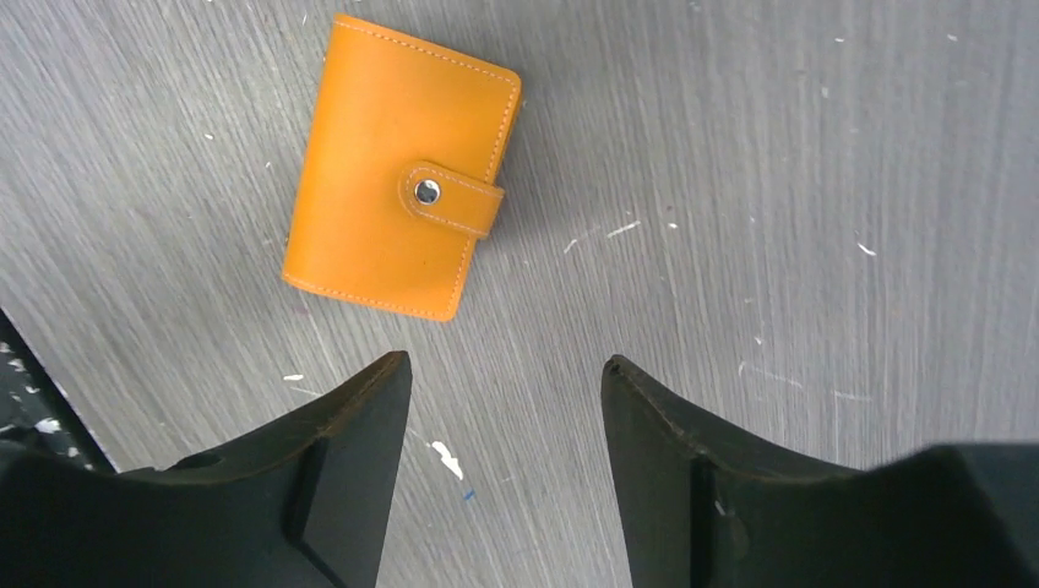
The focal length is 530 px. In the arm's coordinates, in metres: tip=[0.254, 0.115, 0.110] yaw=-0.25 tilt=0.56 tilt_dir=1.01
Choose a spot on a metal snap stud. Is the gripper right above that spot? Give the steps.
Metal snap stud: at (426, 190)
Where the gripper would land: (470, 281)
Gap right in the image ≈ -0.016 m
Gap up in the image ≈ 0.038 m
Image right, in the arm's axes = (cos(yaw), sin(yaw)) = (cos(-0.25), sin(-0.25)) = (0.969, -0.247)
Image up, in the arm's axes = (-sin(yaw), cos(yaw)) = (0.247, 0.969)
Move = gap right * image right + gap up * image up = -0.016 * (0.969, -0.247) + 0.038 * (0.247, 0.969) = (-0.006, 0.041) m
Goal = tip + move = (0.254, 0.115) + (-0.006, 0.041) = (0.248, 0.156) m
Length of the move = sqrt((-0.006)^2 + 0.041^2) = 0.041 m
Lined up (within 0.02 m)? 0.041 >= 0.02, so no
